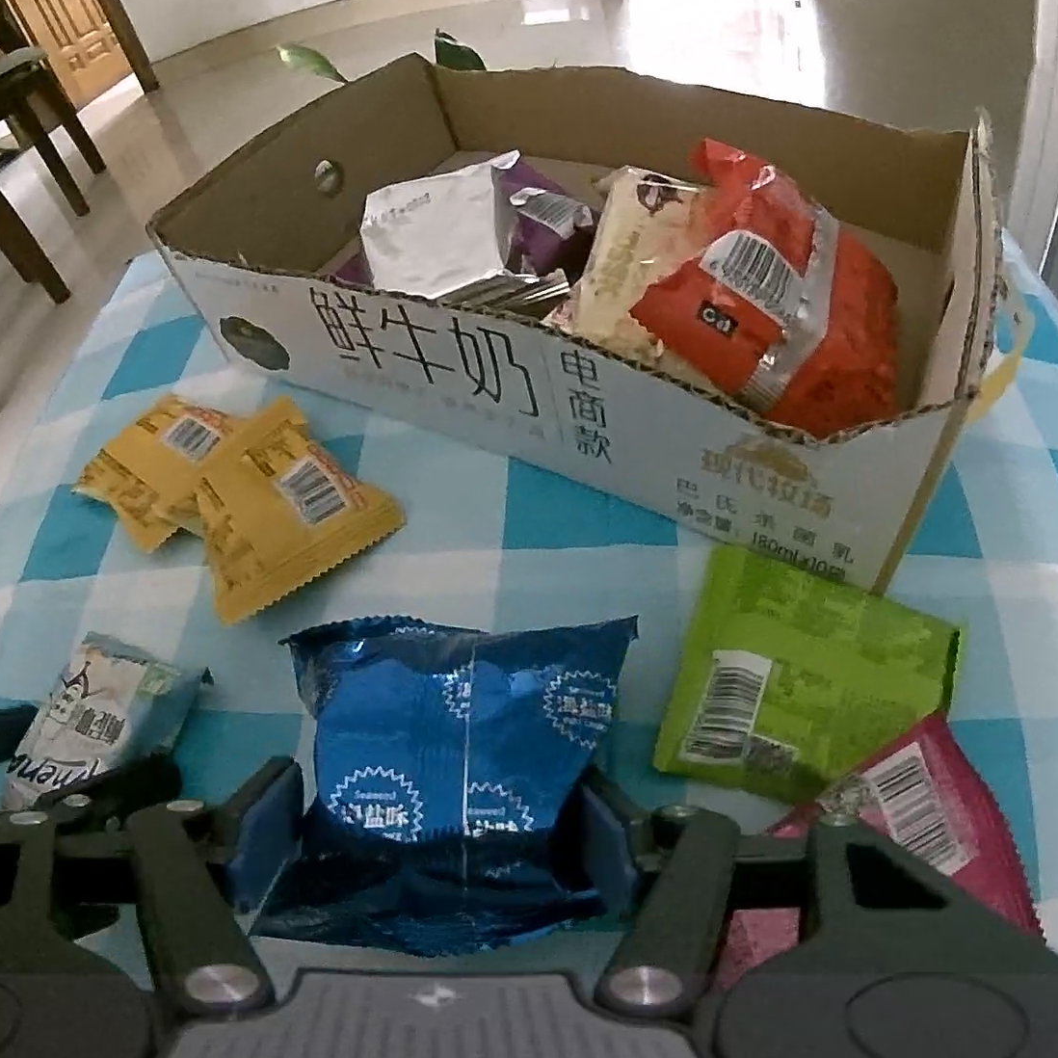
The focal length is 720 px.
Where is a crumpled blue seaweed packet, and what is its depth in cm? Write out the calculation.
Pixel: (460, 720)
Endpoints: (436, 955), (459, 627)
Span in the image = sqrt((459 - 436)**2 + (955 - 627)**2) = 329 px
Physical span ~ 6.1 cm
Distance = focal length * physical span / span in the image = 720 * 6.1 / 329 = 13.3 cm
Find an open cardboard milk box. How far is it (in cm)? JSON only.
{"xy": [460, 373], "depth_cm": 20.9}
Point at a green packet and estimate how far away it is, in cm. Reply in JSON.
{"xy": [806, 691], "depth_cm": 16.4}
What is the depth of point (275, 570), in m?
0.219
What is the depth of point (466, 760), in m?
0.121
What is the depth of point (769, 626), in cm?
17.6
